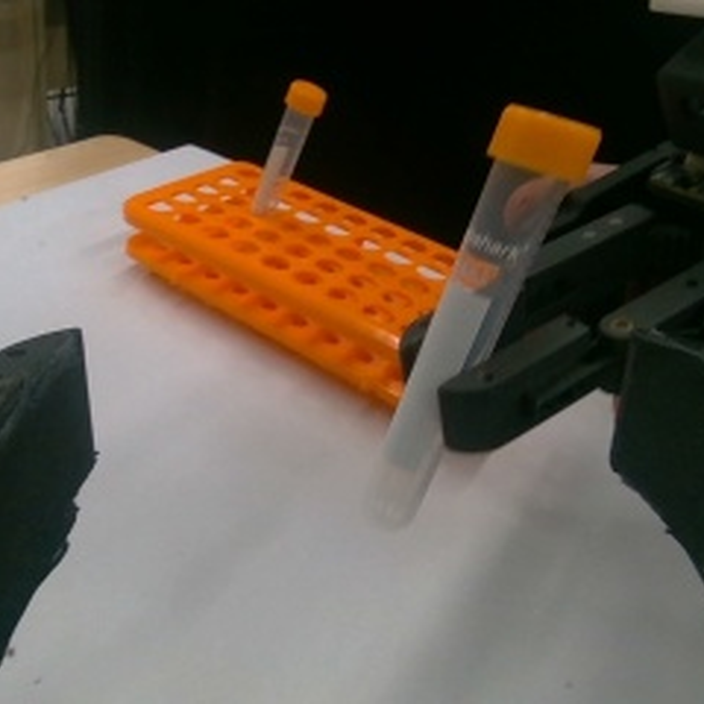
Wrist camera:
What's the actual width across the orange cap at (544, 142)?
1.1 centimeters
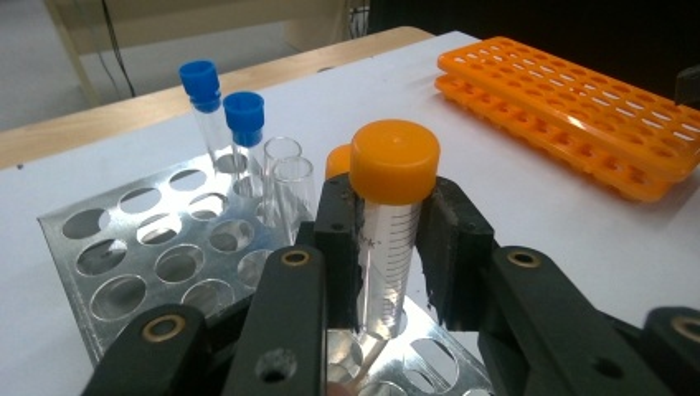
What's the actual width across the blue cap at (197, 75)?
1.5 centimeters
